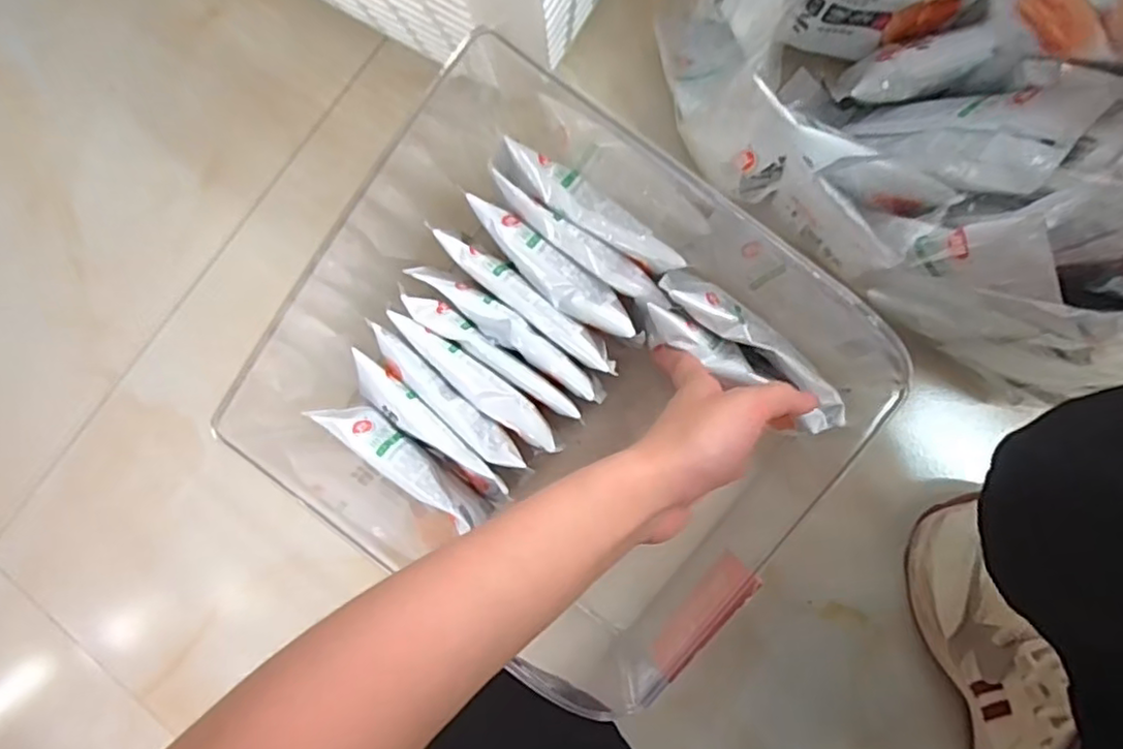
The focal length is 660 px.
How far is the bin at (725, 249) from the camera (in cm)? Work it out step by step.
Opposite edges: (336, 222), (774, 550)
True size: about 35.8 cm
Size in pixels = sqrt((774 - 336)^2 + (550 - 222)^2) = 547 px
Depth = focal length * true size / size in pixels = 660 * 35.8 / 547 = 43.2 cm
